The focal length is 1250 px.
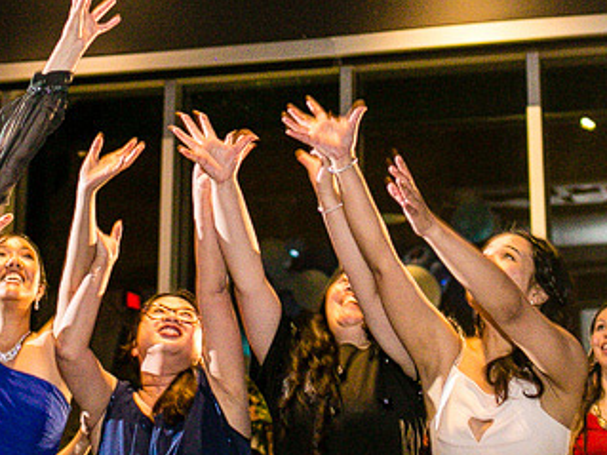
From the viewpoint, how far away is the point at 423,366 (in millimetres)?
2917

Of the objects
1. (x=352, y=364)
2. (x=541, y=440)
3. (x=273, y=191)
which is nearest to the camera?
(x=541, y=440)

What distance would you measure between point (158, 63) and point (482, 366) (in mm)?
3896

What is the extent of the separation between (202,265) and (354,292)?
1.42 feet

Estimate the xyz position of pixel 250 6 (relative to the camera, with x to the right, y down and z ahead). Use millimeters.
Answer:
(-272, -1127, 6306)

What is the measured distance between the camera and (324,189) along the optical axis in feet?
10.0

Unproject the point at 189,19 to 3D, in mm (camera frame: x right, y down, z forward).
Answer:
(-590, -1072, 6382)

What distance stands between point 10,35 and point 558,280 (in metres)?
4.34

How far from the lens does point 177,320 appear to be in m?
3.59

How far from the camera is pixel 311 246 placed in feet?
22.3

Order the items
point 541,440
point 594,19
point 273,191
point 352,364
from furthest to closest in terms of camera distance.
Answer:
1. point 273,191
2. point 594,19
3. point 352,364
4. point 541,440

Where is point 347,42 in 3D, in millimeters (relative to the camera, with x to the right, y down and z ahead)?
(215, -907, 6103)

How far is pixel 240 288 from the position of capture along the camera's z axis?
3.30 metres

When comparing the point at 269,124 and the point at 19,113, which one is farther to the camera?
the point at 269,124

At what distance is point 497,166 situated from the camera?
245 inches

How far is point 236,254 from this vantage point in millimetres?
3262

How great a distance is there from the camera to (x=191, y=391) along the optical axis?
3.44m

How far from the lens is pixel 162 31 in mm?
6415

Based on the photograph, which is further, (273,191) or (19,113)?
(273,191)

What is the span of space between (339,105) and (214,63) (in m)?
0.67

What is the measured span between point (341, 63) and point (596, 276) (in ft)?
5.30

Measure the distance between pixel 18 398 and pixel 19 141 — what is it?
3.45 feet
